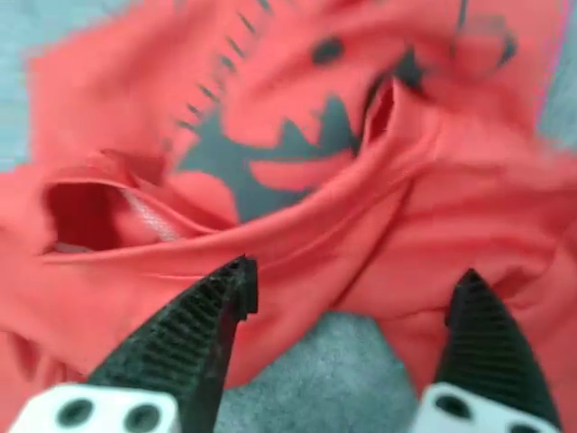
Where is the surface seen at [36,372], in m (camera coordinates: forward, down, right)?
(0.170, 0.067, -0.103)

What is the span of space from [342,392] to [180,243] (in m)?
0.096

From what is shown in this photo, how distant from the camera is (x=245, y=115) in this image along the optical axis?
14.1 cm

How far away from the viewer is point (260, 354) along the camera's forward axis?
15.0cm

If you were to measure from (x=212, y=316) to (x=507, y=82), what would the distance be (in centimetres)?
12.3

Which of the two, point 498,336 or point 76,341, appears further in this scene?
point 76,341

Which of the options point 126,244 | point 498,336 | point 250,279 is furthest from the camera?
point 126,244

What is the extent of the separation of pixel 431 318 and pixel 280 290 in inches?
2.13

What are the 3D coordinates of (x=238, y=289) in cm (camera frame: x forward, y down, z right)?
(11.8, 2.3, -1.3)

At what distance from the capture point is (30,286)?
160mm

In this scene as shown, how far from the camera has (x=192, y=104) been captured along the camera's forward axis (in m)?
0.146

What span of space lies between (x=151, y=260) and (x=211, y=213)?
0.026 m

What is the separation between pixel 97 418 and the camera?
71 millimetres

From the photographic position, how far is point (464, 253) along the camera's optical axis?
13.9cm

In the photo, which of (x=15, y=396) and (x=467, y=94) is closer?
(x=467, y=94)

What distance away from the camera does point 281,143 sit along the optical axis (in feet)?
0.475

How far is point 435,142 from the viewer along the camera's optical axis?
0.130 m

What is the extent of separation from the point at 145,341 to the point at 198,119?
8.1 cm

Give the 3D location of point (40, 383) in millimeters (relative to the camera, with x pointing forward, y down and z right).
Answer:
(169, 72, -100)

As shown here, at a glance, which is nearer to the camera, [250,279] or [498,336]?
[498,336]

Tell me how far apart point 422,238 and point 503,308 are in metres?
0.043

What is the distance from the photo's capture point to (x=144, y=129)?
15.0 centimetres

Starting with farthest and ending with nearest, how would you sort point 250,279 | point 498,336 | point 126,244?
point 126,244 > point 250,279 > point 498,336
